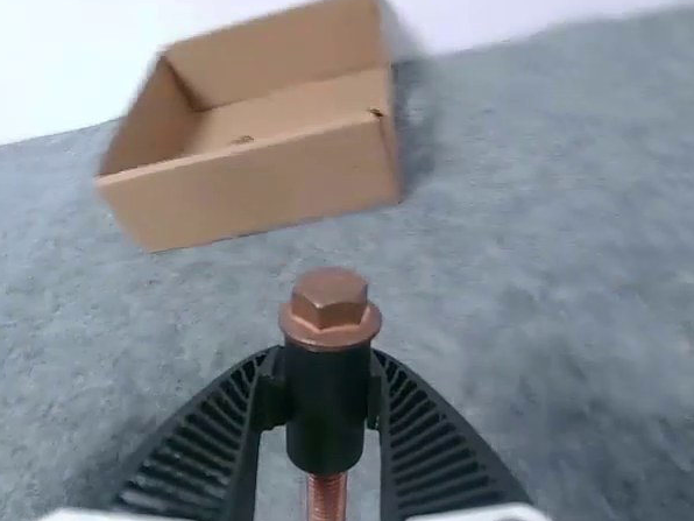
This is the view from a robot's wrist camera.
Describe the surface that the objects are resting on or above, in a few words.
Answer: Mottled grey surface
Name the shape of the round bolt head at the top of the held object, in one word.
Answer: Hexagonal
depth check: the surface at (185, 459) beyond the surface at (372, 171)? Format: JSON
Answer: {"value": false}
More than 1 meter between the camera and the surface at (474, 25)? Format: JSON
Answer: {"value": false}
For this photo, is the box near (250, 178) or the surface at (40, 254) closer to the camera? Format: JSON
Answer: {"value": "box near (250, 178)"}
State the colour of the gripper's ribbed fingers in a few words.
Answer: Black or dark grey
